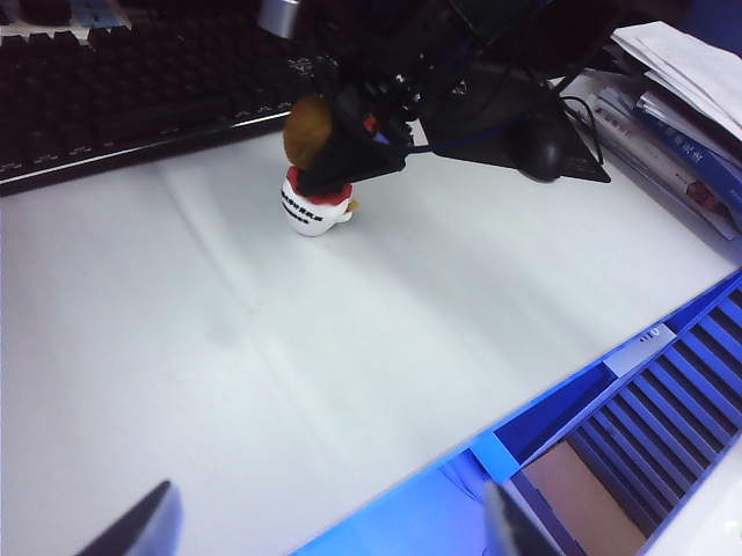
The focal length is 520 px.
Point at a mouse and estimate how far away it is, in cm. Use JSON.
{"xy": [537, 141], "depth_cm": 61.5}
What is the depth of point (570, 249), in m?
0.537
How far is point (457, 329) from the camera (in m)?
0.411
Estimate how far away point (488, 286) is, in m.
0.459
